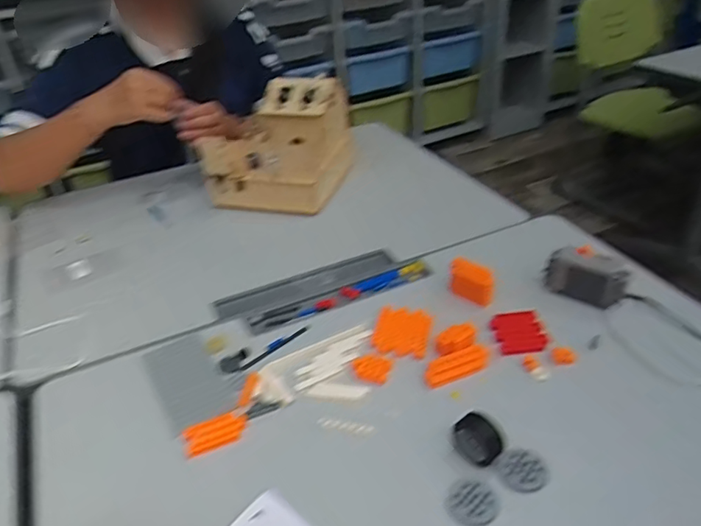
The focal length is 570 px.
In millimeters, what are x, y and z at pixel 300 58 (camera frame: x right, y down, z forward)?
(-185, -759, 2100)

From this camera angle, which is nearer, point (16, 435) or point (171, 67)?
point (16, 435)

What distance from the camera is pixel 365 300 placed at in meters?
0.705

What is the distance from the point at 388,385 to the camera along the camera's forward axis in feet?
1.840

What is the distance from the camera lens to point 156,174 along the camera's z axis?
1.038 meters

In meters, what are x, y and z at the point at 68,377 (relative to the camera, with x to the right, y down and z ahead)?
(-0.298, 0.121, 0.598)

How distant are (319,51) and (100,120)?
1379 mm

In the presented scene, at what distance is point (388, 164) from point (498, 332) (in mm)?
484

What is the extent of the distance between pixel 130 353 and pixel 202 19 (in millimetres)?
653

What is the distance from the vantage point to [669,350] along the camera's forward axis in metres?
0.574

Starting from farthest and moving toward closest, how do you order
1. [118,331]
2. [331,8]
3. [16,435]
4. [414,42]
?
[414,42], [331,8], [118,331], [16,435]

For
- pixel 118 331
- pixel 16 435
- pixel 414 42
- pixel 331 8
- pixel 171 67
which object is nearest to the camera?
pixel 16 435

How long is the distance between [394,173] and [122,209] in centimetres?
46.9

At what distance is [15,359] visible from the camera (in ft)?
2.077

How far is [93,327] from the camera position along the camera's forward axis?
0.665 metres

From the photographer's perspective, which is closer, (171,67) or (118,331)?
(118,331)

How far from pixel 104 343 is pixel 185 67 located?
0.572 metres

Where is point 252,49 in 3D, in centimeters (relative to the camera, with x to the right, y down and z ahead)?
(-19.0, -41.6, 110.3)

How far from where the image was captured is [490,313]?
654 millimetres

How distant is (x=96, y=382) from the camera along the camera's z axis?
591mm

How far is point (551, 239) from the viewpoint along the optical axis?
72.7 cm

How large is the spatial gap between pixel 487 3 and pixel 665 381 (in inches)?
85.68

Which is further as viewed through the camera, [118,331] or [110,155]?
[110,155]
